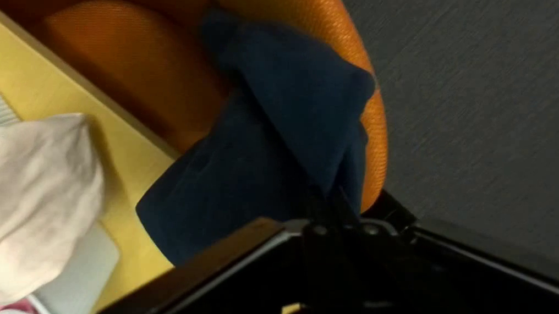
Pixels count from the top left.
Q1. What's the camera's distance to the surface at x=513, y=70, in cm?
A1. The depth is 122.8cm.

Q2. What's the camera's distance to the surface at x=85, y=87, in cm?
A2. The depth is 44.9cm.

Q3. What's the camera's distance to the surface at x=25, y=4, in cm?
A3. The depth is 61.1cm.

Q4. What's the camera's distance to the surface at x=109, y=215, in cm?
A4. The depth is 49.5cm.

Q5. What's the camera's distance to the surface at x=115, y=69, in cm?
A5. The depth is 74.1cm.

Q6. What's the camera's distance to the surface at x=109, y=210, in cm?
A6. The depth is 49.3cm.

